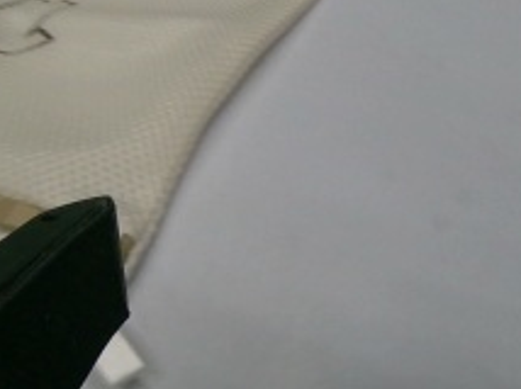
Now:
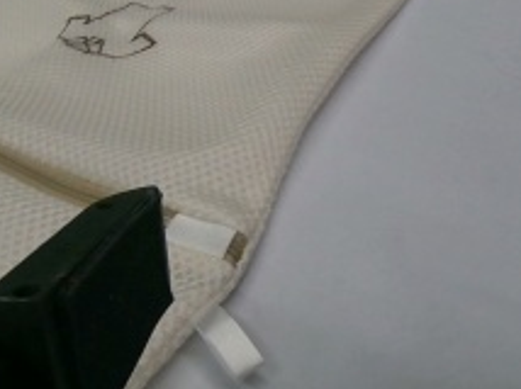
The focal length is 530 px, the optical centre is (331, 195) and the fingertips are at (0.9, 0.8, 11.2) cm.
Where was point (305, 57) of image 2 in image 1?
[208, 54]
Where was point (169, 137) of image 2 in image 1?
[55, 136]
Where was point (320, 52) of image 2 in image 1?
[224, 49]
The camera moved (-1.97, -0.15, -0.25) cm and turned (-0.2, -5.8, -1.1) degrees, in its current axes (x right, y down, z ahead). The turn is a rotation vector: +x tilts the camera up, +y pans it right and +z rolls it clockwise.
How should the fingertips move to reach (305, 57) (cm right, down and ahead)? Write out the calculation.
Match in image 1: (208, 54)
Lens distortion: small
With the camera's turn undone = (208, 54) rotated by (0.2, 5.8, 1.1) degrees = (266, 53)
Shift in x = 266 - 305 = -39 px
Pixels from centre = 266 - 331 = -65 px
Depth = (focal length * move right - pixels from centre * move ahead) / shift = (530 * (-1.97) - (-65) * (-0.25)) / (-39) = (-1044.1 - 16.25) / (-39) = -1060.35 / (-39) = 27.2 cm
Right of the camera = (x - centre x) * depth / focal length = (305 - 331) * 27.2 / 530 = -1.3 cm
Down from the camera = (y - centre y) * depth / focal length = (57 - 195) * 27.2 / 530 = -7.1 cm
Offset = (right, down, depth) - fingertips = (-1.3, -7.1, 27.2) - (0.9, 0.8, 11.2) = (-2.2, -7.9, 16.0) cm
Between the fingers? no
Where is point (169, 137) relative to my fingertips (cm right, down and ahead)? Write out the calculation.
Match in image 1: (55, 136)
Lens distortion: small
With the camera's turn undone = (55, 136) rotated by (0.2, 5.8, 1.1) degrees = (121, 132)
Shift in x = 121 - 169 = -48 px
Pixels from centre = 121 - 331 = -210 px
Depth = (focal length * move right - pixels from centre * move ahead) / shift = (530 * (-1.97) - (-210) * (-0.25)) / (-48) = (-1044.1 - 52.5) / (-48) = -1096.6 / (-48) = 22.8 cm
Right of the camera = (x - centre x) * depth / focal length = (169 - 331) * 22.8 / 530 = -7.0 cm
Down from the camera = (y - centre y) * depth / focal length = (137 - 195) * 22.8 / 530 = -2.5 cm
Offset = (right, down, depth) - fingertips = (-7.0, -2.5, 22.8) - (0.9, 0.8, 11.2) = (-7.9, -3.3, 11.6) cm
Between the fingers? no
